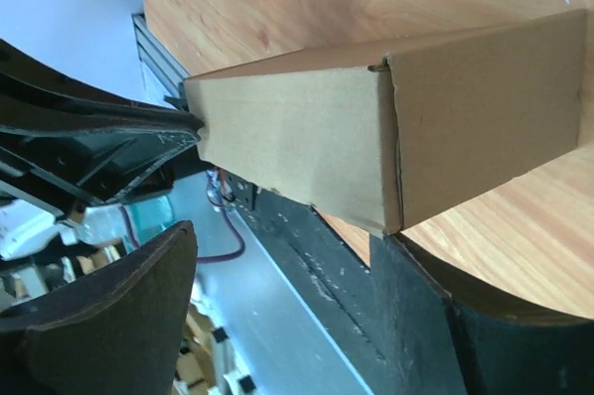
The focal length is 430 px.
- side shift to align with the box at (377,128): right 32 millimeters
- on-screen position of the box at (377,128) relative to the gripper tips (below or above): above
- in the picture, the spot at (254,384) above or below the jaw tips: below
